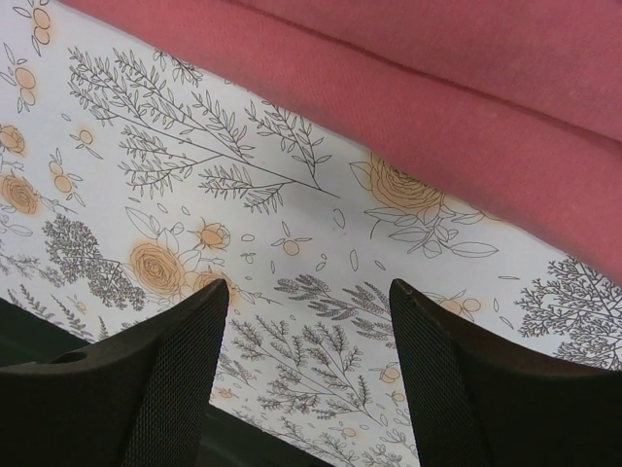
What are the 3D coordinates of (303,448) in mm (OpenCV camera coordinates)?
(-6, 162, 292)

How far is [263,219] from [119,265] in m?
0.119

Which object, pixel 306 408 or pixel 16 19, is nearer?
pixel 16 19

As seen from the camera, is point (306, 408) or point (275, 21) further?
point (306, 408)

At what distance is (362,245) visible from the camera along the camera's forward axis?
19.6 centimetres

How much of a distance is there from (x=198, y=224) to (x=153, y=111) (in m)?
0.064

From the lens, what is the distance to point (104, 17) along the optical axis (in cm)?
17.2

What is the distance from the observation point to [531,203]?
0.155 metres

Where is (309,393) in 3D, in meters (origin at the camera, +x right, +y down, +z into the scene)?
(-0.001, 0.106, 0.261)

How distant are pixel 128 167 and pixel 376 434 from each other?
23.4 centimetres

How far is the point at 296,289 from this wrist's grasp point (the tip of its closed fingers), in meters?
0.074

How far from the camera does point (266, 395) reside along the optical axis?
0.275m

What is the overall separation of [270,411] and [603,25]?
283mm

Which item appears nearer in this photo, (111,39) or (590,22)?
(590,22)

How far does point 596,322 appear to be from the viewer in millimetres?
179

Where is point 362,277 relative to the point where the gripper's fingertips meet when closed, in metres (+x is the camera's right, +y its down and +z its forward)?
(0.029, 0.002, 0.056)

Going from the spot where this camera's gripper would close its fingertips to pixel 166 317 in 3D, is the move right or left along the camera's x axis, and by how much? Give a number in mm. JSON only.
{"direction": "left", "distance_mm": 37}

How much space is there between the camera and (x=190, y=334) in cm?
10.2

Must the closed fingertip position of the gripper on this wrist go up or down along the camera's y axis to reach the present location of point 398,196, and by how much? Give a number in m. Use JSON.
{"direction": "up", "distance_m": 0.039}

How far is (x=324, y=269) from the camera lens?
0.210 m

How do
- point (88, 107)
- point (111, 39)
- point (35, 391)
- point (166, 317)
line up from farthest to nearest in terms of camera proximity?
point (88, 107) > point (111, 39) > point (166, 317) > point (35, 391)

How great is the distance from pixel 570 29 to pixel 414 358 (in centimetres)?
12.4

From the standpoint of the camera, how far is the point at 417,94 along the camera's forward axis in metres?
0.151

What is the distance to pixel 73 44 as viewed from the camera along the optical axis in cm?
19.0

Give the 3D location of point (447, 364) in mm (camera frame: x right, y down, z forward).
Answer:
(31, 28, 85)

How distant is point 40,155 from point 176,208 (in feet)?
0.309

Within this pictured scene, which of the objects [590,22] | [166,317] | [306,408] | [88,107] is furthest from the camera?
[306,408]
